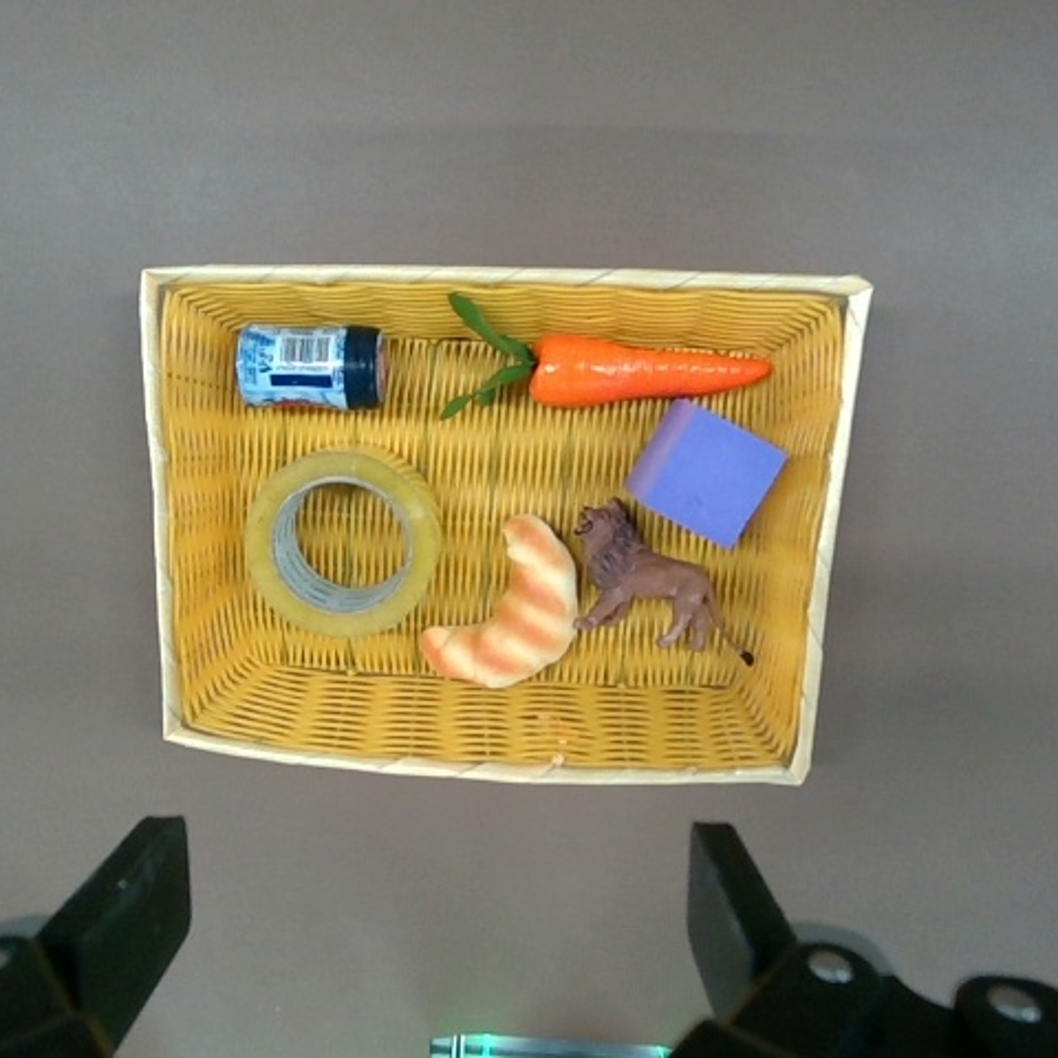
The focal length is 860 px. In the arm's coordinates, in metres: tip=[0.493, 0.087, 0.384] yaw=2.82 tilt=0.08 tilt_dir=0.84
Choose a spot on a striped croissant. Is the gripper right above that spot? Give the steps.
Striped croissant: pixel (530, 629)
Going straight down, the gripper lands at: (500, 511)
Offset right in the image ~ 0.017 m
Offset up in the image ~ -0.065 m
Image right, in the arm's axes = (cos(yaw), sin(yaw)) = (cos(2.82), sin(2.82)) = (-0.949, 0.316)
Image up, in the arm's axes = (-sin(yaw), cos(yaw)) = (-0.316, -0.949)
Move = offset right * image right + offset up * image up = 0.017 * (-0.949, 0.316) + (-0.065) * (-0.316, -0.949) = (0.004, 0.067) m
Goal = tip + move = (0.493, 0.087) + (0.004, 0.067) = (0.497, 0.154) m
Length of the move = sqrt(0.004**2 + 0.067**2) = 0.067 m
Lined up (within 0.02 m)? 0.067 >= 0.02, so no
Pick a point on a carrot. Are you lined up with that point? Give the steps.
Carrot: pixel (569, 369)
Going straight down, the gripper lands at: (500, 511)
Offset right in the image ~ 0.041 m
Offset up in the image ~ 0.088 m
Image right, in the arm's axes = (cos(yaw), sin(yaw)) = (cos(2.82), sin(2.82)) = (-0.949, 0.316)
Image up, in the arm's axes = (-sin(yaw), cos(yaw)) = (-0.316, -0.949)
Move = offset right * image right + offset up * image up = 0.041 * (-0.949, 0.316) + 0.088 * (-0.316, -0.949) = (-0.067, -0.071) m
Goal = tip + move = (0.493, 0.087) + (-0.067, -0.071) = (0.426, 0.016) m
Length of the move = sqrt((-0.067)**2 + (-0.071)**2) = 0.098 m
Lined up (within 0.02 m)? 0.098 >= 0.02, so no
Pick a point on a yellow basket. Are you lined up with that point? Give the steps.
Yellow basket: pixel (627, 710)
Going straight down, the gripper lands at: (500, 511)
Offset right in the image ~ 0.078 m
Offset up in the image ~ -0.124 m
Image right, in the arm's axes = (cos(yaw), sin(yaw)) = (cos(2.82), sin(2.82)) = (-0.949, 0.316)
Image up, in the arm's axes = (-sin(yaw), cos(yaw)) = (-0.316, -0.949)
Move = offset right * image right + offset up * image up = 0.078 * (-0.949, 0.316) + (-0.124) * (-0.316, -0.949) = (-0.035, 0.142) m
Goal = tip + move = (0.493, 0.087) + (-0.035, 0.142) = (0.458, 0.229) m
Length of the move = sqrt((-0.035)**2 + 0.142**2) = 0.146 m
Lined up (within 0.02 m)? 0.146 >= 0.02, so no
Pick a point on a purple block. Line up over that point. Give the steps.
Purple block: pixel (706, 472)
Going straight down, the gripper lands at: (500, 511)
Offset right in the image ~ 0.114 m
Offset up in the image ~ 0.032 m
Image right, in the arm's axes = (cos(yaw), sin(yaw)) = (cos(2.82), sin(2.82)) = (-0.949, 0.316)
Image up, in the arm's axes = (-sin(yaw), cos(yaw)) = (-0.316, -0.949)
Move = offset right * image right + offset up * image up = 0.114 * (-0.949, 0.316) + 0.032 * (-0.316, -0.949) = (-0.118, 0.006) m
Goal = tip + move = (0.493, 0.087) + (-0.118, 0.006) = (0.375, 0.093) m
Length of the move = sqrt((-0.118)**2 + 0.006**2) = 0.118 m
Lined up already (within 0.02 m)? 0.118 >= 0.02, so no
